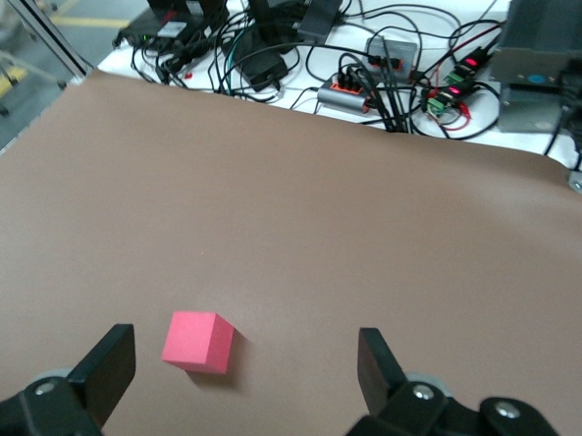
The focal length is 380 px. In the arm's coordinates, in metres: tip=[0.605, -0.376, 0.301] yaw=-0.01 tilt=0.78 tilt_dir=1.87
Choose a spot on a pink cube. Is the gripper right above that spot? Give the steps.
Pink cube: pixel (199, 338)
Where the gripper would land: (348, 430)
Gap right in the image ≈ -0.151 m
Gap up in the image ≈ 0.094 m
Image right, in the arm's axes = (cos(yaw), sin(yaw)) = (cos(-0.01), sin(-0.01)) = (1.000, -0.010)
Image up, in the arm's axes = (-sin(yaw), cos(yaw)) = (0.010, 1.000)
Move = gap right × image right + gap up × image up = -0.151 × (1.000, -0.010) + 0.094 × (0.010, 1.000) = (-0.150, 0.096) m
New position = tip + move = (0.605, -0.376) + (-0.150, 0.096) = (0.455, -0.280) m
Distance to move = √((-0.150)² + 0.096²) = 0.178 m
Lined up (within 0.02 m)? 0.178 ≥ 0.02, so no
